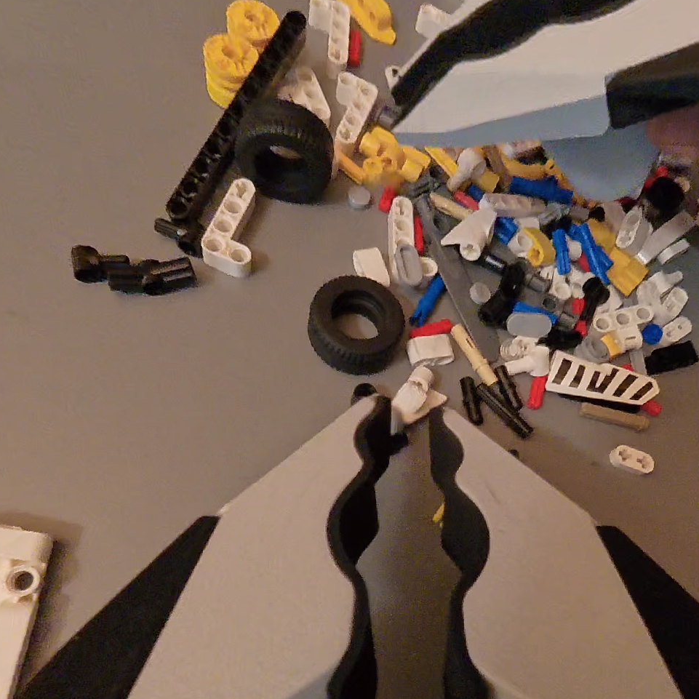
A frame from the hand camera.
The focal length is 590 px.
Looking at the spot at (x=337, y=502) and the spot at (x=289, y=648), the one further back is the spot at (x=337, y=502).
The range from the camera to the spot at (x=201, y=309) is 19.6 cm.
The distance of the spot at (x=433, y=162) from the spot at (x=337, y=502) is about 17.4 cm.
